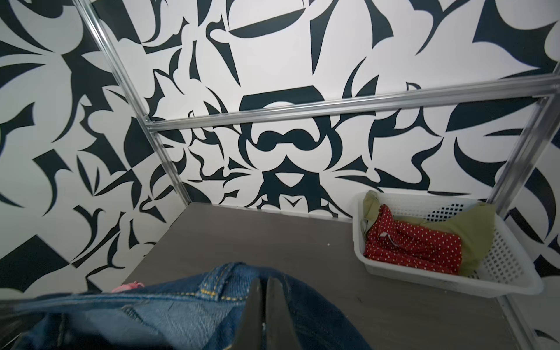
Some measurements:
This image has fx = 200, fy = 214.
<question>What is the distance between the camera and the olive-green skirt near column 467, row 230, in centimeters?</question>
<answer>52.9 cm</answer>
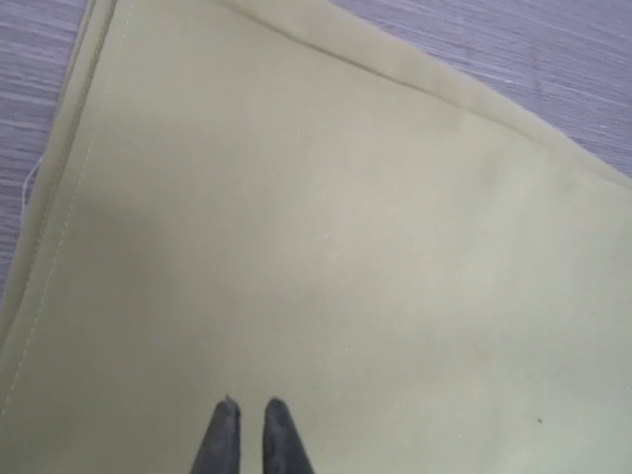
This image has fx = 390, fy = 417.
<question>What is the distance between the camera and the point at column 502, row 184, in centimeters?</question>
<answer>22.0 cm</answer>
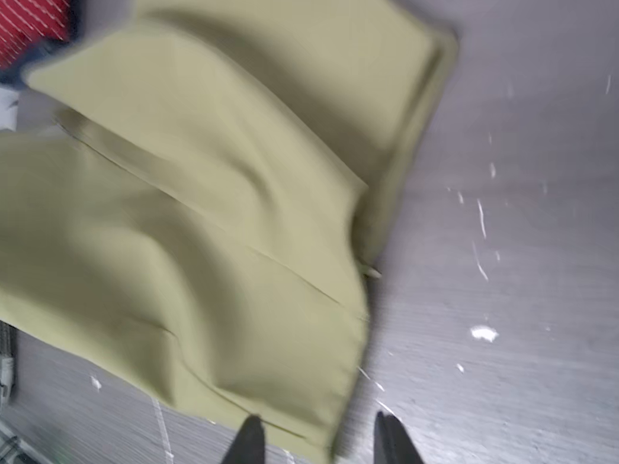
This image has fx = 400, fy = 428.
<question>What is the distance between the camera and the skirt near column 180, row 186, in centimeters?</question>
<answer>32.9 cm</answer>
